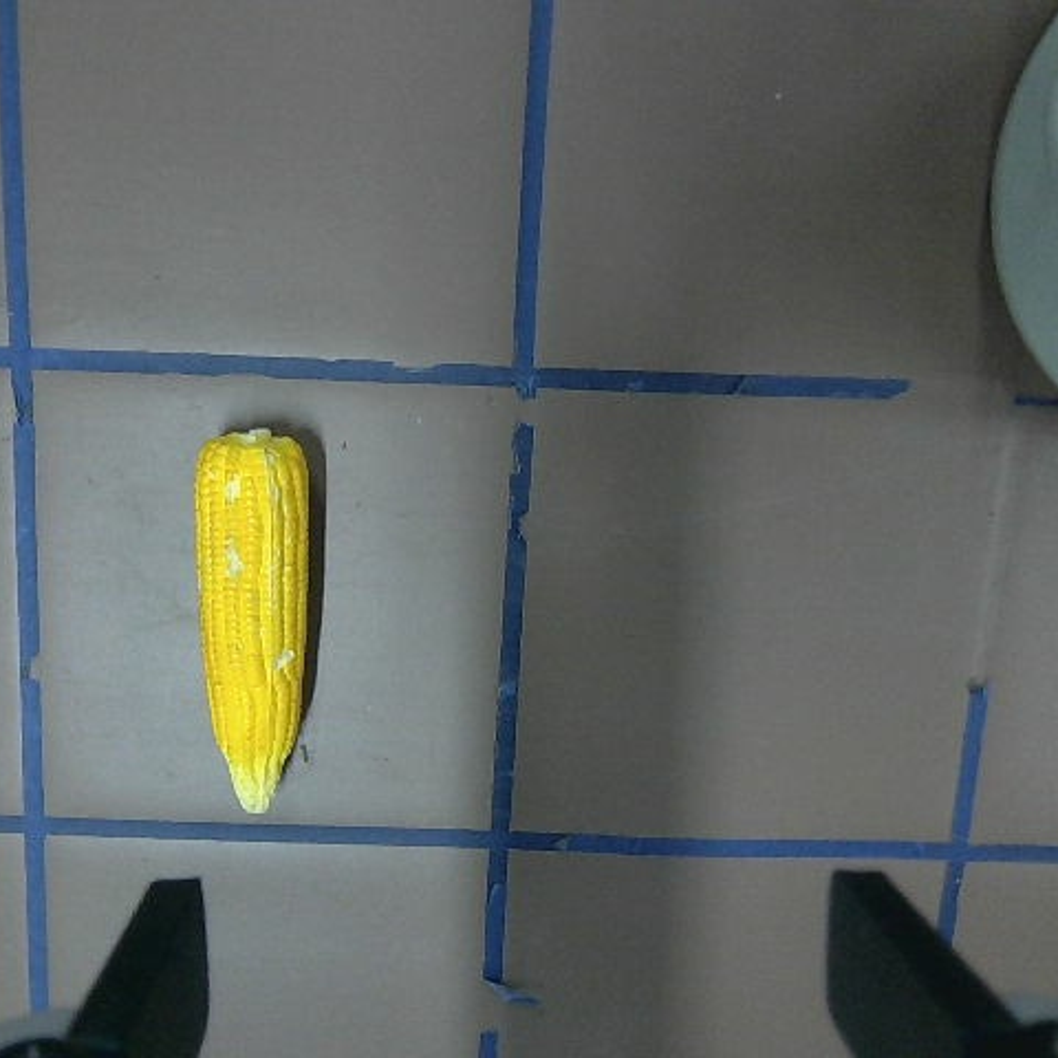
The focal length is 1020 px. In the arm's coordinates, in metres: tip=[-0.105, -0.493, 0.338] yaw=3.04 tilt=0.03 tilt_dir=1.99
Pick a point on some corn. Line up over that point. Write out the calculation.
Corn: at (250, 494)
Going straight down, the gripper lands at: (448, 553)
Offset right in the picture ≈ -0.087 m
Offset up in the picture ≈ 0.036 m
Picture right, in the arm's axes = (cos(yaw), sin(yaw)) = (cos(3.04), sin(3.04)) = (-0.995, 0.101)
Picture up, in the arm's axes = (-sin(yaw), cos(yaw)) = (-0.101, -0.995)
Move = offset right × picture right + offset up × picture up = -0.087 × (-0.995, 0.101) + 0.036 × (-0.101, -0.995) = (0.083, -0.045) m
New position = tip + move = (-0.105, -0.493) + (0.083, -0.045) = (-0.022, -0.538) m
Distance to move = √(0.083² + (-0.045)²) = 0.094 m
Already lined up (within 0.02 m)? 0.094 ≥ 0.02, so no
